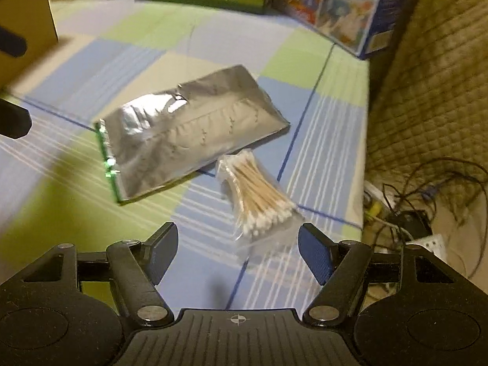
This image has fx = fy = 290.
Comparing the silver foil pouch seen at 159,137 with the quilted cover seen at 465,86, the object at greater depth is the quilted cover.
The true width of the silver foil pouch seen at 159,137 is 7.7 centimeters.
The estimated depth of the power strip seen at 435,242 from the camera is 49.0 centimeters.
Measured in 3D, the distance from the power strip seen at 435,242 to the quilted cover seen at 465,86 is 32.9 centimeters.
